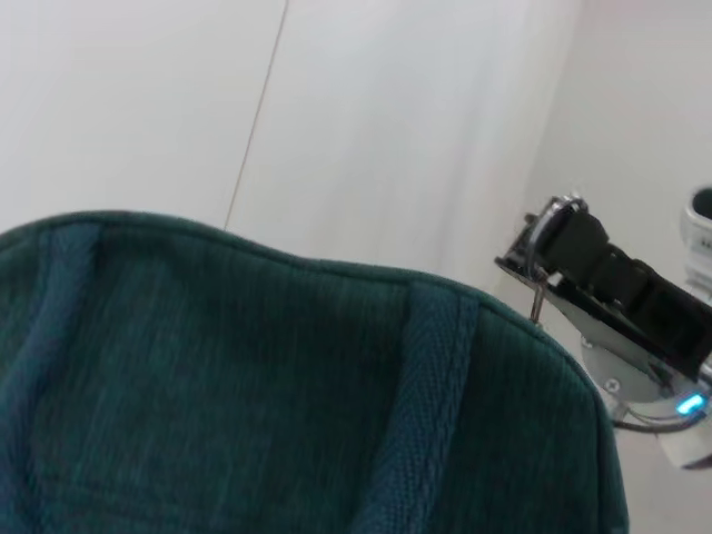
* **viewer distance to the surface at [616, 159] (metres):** 1.5
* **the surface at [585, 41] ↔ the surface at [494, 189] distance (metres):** 0.5
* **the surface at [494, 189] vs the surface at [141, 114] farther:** surface at [494, 189]
